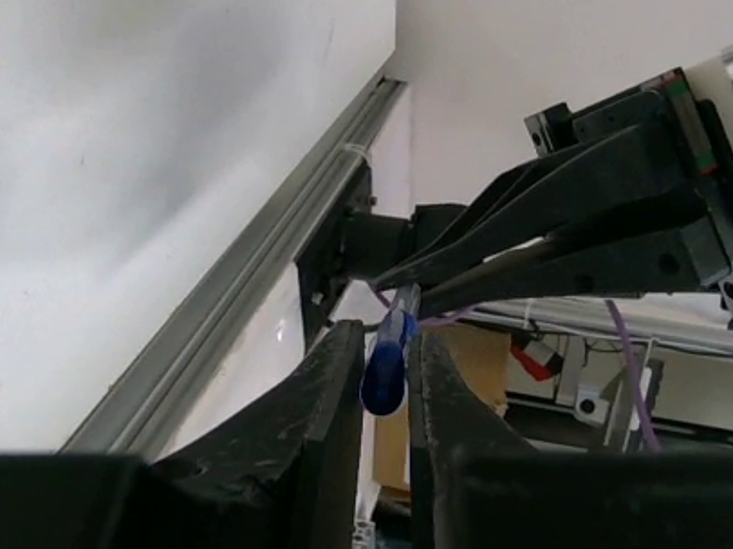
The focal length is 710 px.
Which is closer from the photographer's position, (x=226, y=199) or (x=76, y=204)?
(x=76, y=204)

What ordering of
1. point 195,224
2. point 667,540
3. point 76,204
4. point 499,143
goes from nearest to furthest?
point 667,540 → point 76,204 → point 195,224 → point 499,143

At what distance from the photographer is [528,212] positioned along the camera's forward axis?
232mm

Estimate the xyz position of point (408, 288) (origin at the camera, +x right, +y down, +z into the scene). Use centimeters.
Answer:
(1.6, 0.5, 26.1)

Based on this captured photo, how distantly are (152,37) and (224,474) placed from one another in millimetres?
303

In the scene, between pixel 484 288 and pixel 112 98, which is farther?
pixel 112 98

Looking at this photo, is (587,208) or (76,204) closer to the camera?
(587,208)

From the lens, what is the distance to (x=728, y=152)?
196 millimetres

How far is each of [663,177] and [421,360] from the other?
120mm

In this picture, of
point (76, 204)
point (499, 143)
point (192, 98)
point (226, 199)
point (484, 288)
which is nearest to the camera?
point (484, 288)

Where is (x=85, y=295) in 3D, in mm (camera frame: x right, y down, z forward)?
(-121, 9, 315)

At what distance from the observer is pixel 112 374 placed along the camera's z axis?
0.347 metres

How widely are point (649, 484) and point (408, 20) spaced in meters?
0.847

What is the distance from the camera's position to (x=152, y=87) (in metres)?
0.340

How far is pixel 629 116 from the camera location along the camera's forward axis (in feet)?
0.702

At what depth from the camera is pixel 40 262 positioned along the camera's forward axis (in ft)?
0.929

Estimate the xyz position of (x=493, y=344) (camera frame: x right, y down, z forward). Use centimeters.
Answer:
(18.8, 10.2, 103.9)

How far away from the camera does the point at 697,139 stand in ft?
0.649

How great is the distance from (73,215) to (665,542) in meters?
0.300

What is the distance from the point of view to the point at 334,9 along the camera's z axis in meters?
0.576

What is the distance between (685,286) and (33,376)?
246 millimetres

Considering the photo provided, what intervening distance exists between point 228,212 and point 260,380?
13.9 cm

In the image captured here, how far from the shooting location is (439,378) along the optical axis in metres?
0.109
